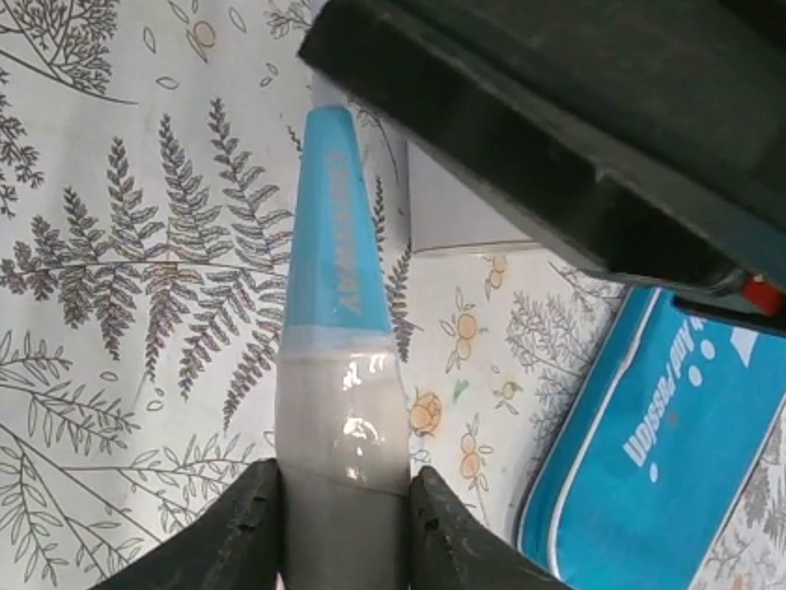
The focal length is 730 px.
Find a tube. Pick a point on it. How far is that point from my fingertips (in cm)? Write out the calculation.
Where the fingertips would meet: pixel (342, 480), depth ≈ 14.9 cm
Tube: pixel (338, 398), depth ≈ 13.2 cm
Forward = object depth − fingertip depth = 13.2 − 14.9 = -1.7 cm
Right of the fingertips ≈ 0.0 cm
Down from the fingertips ≈ -1.7 cm
Distance = √(forward² + right² + down²) = √((-1.7)² + 0.0² + (-1.7)²) = 2.4 cm
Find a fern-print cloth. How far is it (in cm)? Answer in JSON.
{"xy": [27, 135], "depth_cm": 18.7}
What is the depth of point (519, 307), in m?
0.340
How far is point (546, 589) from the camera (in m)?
0.083
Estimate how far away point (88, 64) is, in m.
0.196
